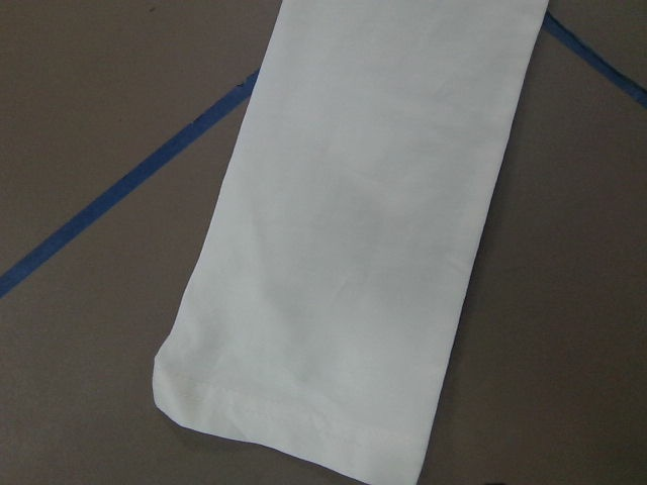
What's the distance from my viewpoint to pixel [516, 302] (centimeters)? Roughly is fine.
20

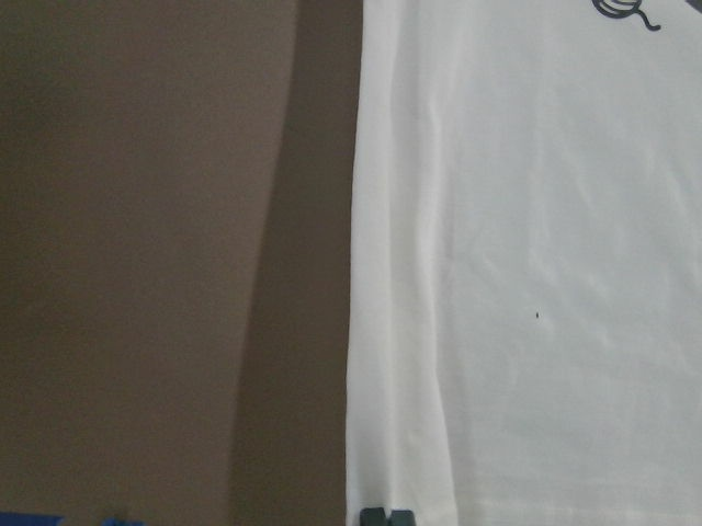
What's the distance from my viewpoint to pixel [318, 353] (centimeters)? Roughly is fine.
21

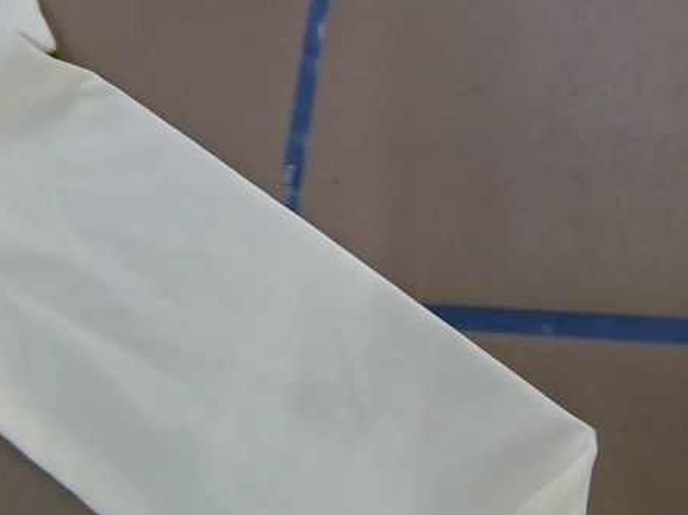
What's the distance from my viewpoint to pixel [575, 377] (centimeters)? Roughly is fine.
26

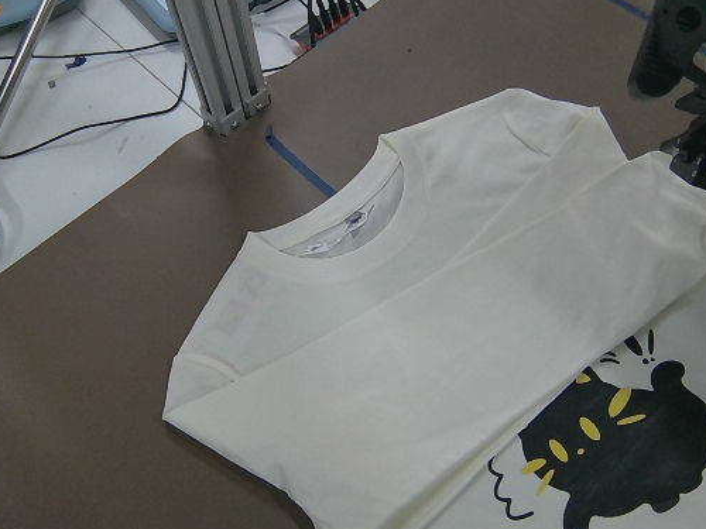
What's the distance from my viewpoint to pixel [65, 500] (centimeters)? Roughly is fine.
50

